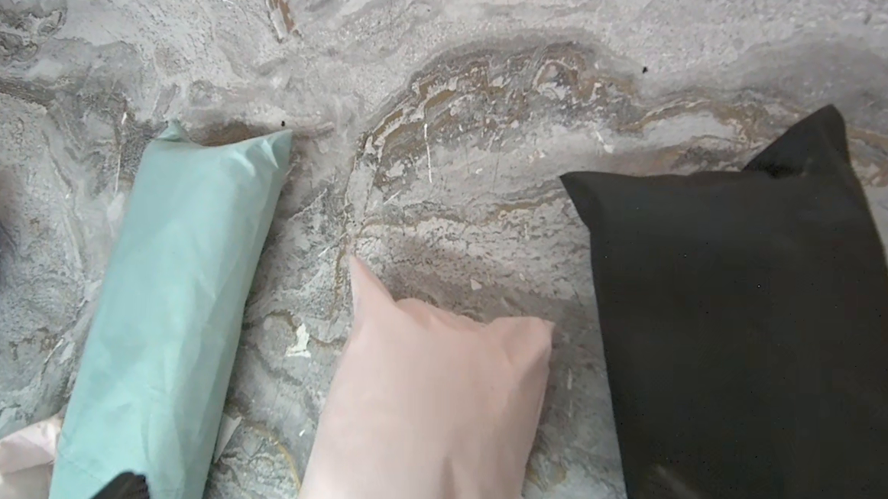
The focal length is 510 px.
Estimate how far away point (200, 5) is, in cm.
31.4
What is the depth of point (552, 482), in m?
0.173
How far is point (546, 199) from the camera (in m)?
0.203
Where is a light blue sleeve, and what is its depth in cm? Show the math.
Location: (146, 408)
Endpoints: (78, 371), (223, 407)
Apparent span = sqrt((223 - 78)^2 + (407 - 371)^2) = 149 px
True span: about 6.1 cm
Distance from the camera = focal length * true span / apparent span = 510 * 6.1 / 149 = 20.9 cm
